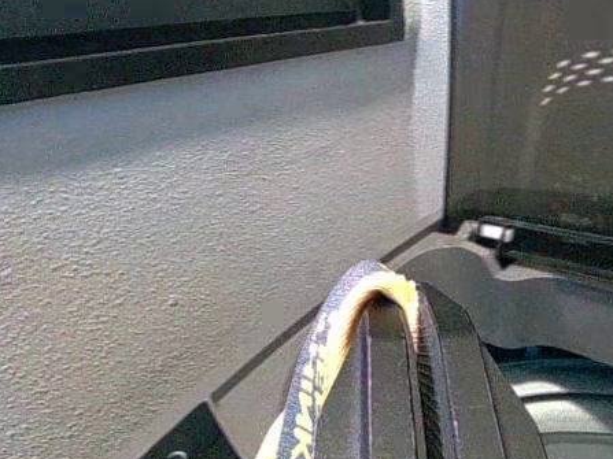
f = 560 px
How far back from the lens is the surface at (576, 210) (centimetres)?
42.3
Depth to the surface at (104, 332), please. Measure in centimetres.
47.1
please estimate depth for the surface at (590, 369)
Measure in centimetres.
45.3
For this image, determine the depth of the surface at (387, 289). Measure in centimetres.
9.6
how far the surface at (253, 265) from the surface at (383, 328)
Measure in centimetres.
48.6
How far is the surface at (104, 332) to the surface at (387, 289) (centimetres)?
42.2
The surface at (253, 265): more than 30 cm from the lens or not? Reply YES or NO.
YES
